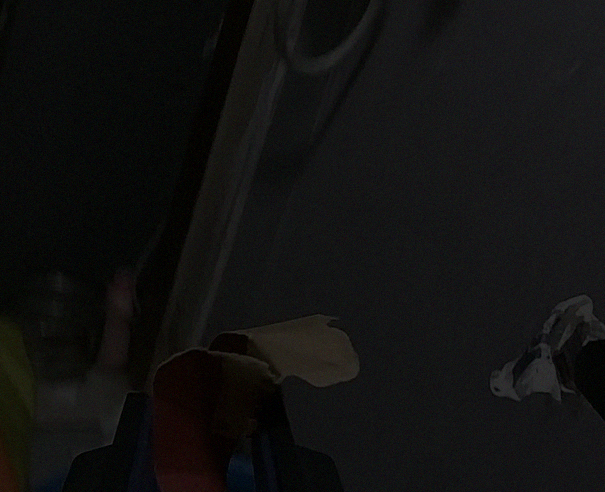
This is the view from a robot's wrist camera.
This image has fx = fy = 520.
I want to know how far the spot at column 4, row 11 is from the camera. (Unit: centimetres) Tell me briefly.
It's about 88.7 cm away.

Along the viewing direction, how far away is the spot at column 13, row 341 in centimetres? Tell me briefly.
I'd estimate 26.6 cm.

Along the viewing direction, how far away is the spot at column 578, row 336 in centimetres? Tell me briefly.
Around 14.9 cm.

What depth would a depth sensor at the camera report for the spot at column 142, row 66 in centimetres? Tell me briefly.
Somewhere near 103.4 cm.

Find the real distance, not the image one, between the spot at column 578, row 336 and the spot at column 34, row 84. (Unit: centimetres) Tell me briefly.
About 102.6 cm apart.

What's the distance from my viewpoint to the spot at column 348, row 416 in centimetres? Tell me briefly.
Somewhere near 76.2 cm.

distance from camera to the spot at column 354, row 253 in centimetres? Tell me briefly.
It's about 79.1 cm away.

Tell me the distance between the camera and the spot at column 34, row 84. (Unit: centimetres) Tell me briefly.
Maybe 89.5 cm.

